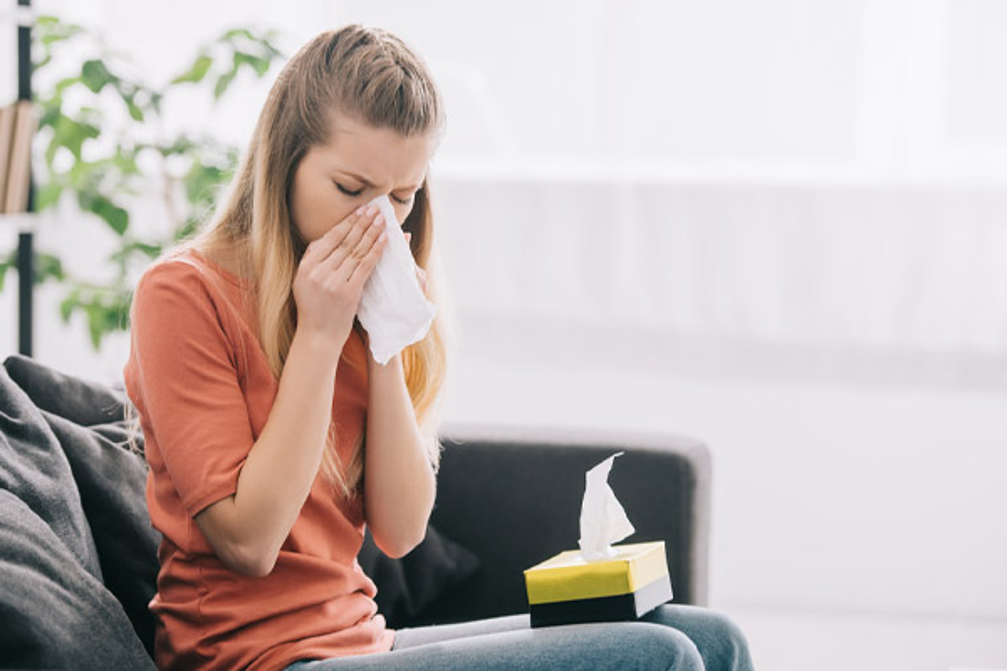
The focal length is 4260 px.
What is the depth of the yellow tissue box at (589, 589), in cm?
471.5
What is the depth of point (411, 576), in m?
5.304
